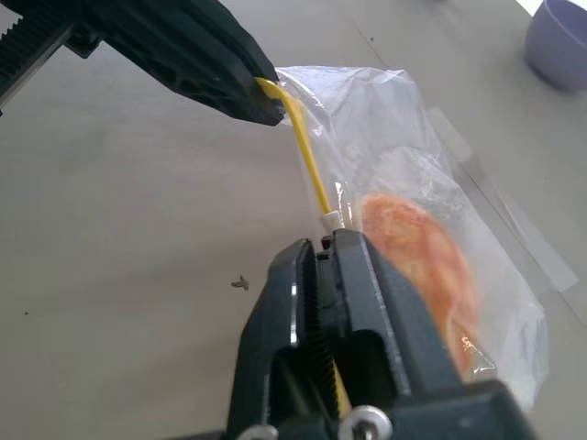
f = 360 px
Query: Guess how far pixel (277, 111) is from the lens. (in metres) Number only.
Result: 0.130
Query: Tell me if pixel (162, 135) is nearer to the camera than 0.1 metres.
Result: nope
